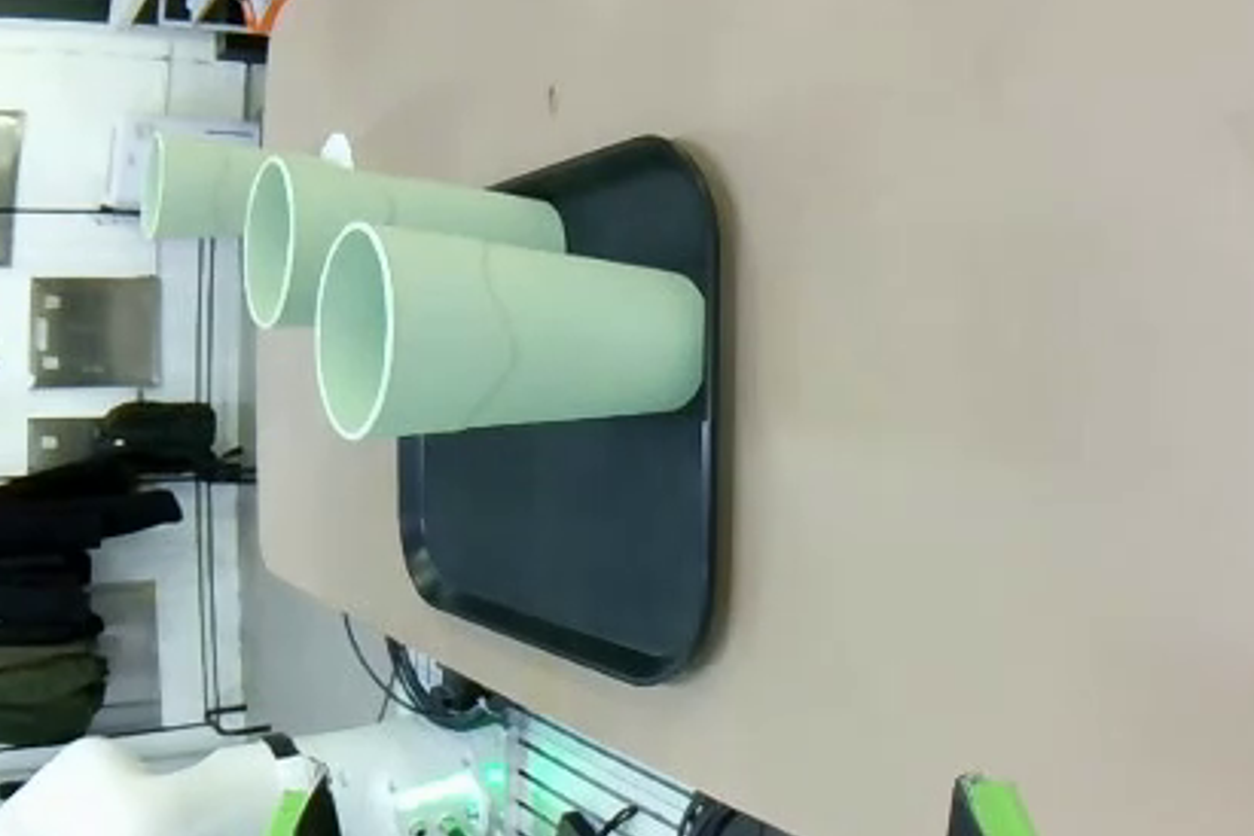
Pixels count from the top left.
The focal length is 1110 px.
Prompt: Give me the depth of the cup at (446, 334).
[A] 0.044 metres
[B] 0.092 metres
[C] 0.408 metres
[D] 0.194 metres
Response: C

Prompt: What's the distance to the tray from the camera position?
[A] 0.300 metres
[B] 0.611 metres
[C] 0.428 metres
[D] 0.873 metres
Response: B

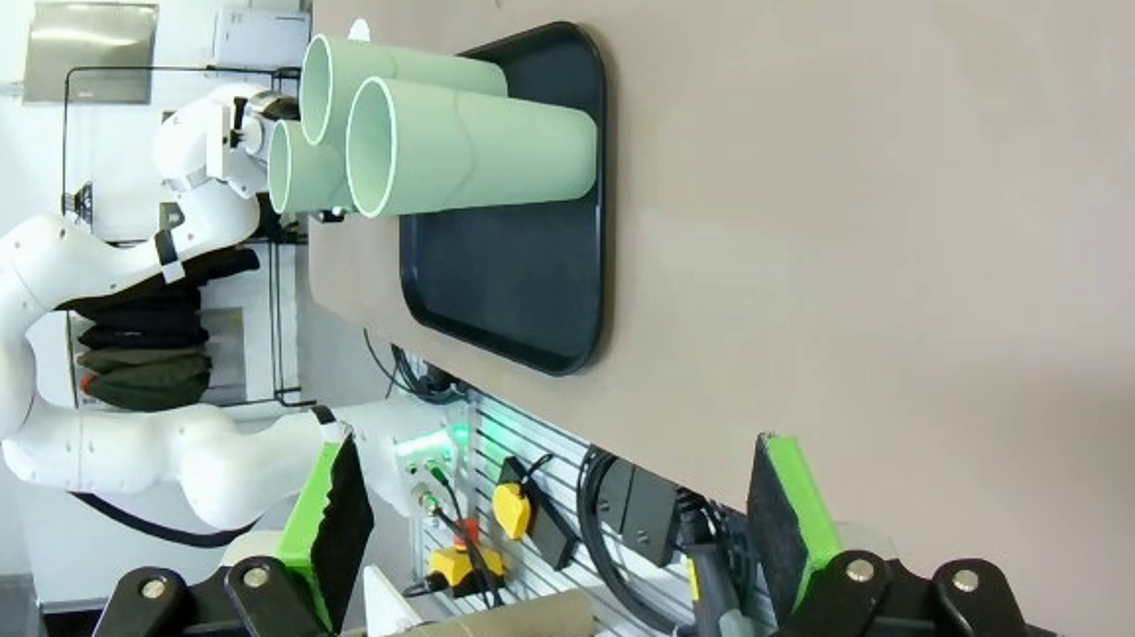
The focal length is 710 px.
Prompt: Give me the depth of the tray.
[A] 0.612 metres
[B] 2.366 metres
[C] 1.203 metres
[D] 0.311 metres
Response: A

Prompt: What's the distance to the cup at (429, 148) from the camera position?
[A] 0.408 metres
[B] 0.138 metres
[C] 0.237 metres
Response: A

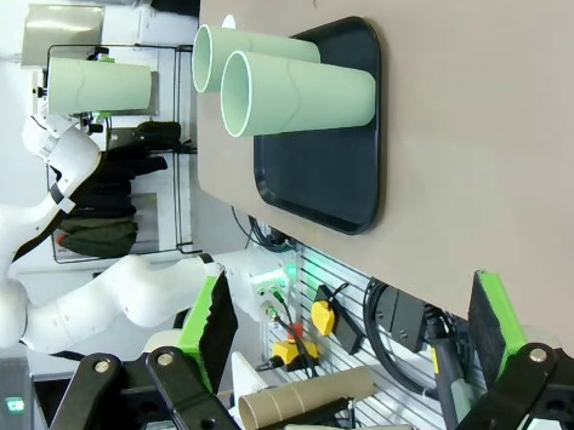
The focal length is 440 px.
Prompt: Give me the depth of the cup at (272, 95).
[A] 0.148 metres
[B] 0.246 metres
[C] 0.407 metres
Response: C

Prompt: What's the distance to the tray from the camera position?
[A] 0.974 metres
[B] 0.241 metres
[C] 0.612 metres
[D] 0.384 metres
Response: C

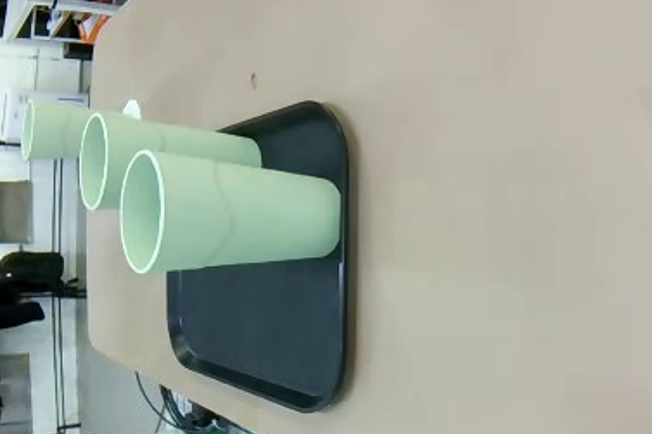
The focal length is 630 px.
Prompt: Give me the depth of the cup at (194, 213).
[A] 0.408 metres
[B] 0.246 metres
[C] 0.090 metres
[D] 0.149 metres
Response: A

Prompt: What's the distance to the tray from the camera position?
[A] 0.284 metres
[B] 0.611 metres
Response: B

